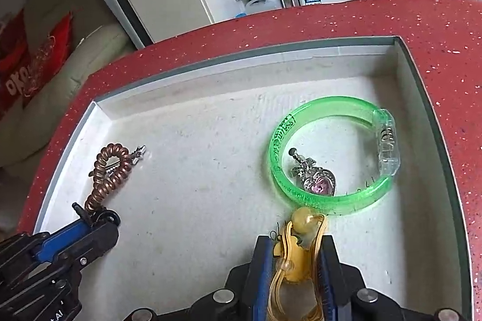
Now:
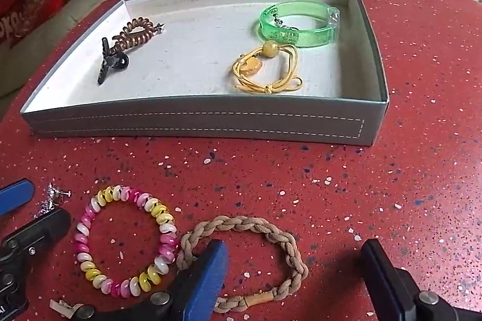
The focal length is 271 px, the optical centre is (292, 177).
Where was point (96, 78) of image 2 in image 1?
hidden
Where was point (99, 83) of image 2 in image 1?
hidden
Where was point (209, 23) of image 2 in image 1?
[203, 145]
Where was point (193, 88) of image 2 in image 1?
hidden
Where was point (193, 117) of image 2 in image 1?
out of view
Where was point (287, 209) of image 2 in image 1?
out of view
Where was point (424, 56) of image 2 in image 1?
out of view
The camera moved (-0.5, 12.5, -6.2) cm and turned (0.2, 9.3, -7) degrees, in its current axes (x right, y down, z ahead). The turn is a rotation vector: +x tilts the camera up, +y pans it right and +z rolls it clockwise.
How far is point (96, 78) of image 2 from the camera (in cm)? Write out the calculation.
In image 1: hidden, so can't triangulate
Depth ≈ 20.3 cm
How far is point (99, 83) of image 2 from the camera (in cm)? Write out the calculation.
In image 1: hidden, so can't triangulate
Depth ≈ 19.4 cm
